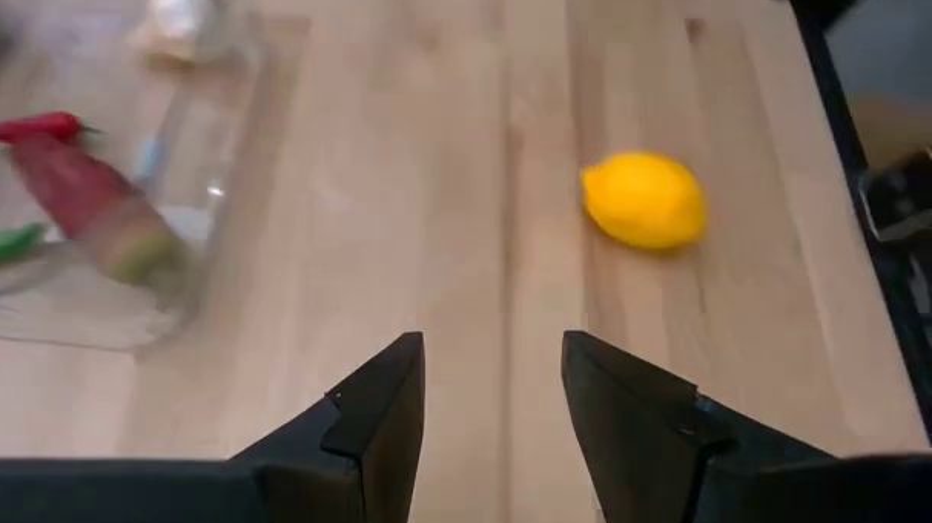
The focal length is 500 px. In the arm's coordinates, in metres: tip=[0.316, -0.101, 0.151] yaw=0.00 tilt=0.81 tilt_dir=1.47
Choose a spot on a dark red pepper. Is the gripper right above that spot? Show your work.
Dark red pepper: pixel (95, 209)
Where the gripper would land: (433, 450)
Offset right in the picture ≈ -0.175 m
Offset up in the picture ≈ 0.109 m
Picture right, in the arm's axes = (cos(yaw), sin(yaw)) = (cos(0.00), sin(0.00)) = (1.000, 0.000)
Picture up, in the arm's axes = (-sin(yaw), cos(yaw)) = (0.000, 1.000)
Move = offset right · picture right + offset up · picture up = -0.175 · (1.000, 0.000) + 0.109 · (0.000, 1.000) = (-0.175, 0.109) m
New position = tip + move = (0.316, -0.101) + (-0.175, 0.109) = (0.141, 0.008) m
Distance to move = √((-0.175)² + 0.109²) = 0.206 m
Lined up (within 0.02 m)? 0.206 ≥ 0.02, so no
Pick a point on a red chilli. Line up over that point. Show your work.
Red chilli: pixel (34, 128)
Where the gripper would land: (433, 450)
Offset right in the picture ≈ -0.235 m
Offset up in the picture ≈ 0.172 m
Picture right, in the arm's axes = (cos(yaw), sin(yaw)) = (cos(0.00), sin(0.00)) = (1.000, 0.000)
Picture up, in the arm's axes = (-sin(yaw), cos(yaw)) = (0.000, 1.000)
Move = offset right · picture right + offset up · picture up = -0.235 · (1.000, 0.000) + 0.172 · (0.000, 1.000) = (-0.235, 0.172) m
New position = tip + move = (0.316, -0.101) + (-0.235, 0.172) = (0.081, 0.071) m
Distance to move = √((-0.235)² + 0.172²) = 0.291 m
Lined up already (within 0.02 m)? 0.291 ≥ 0.02, so no
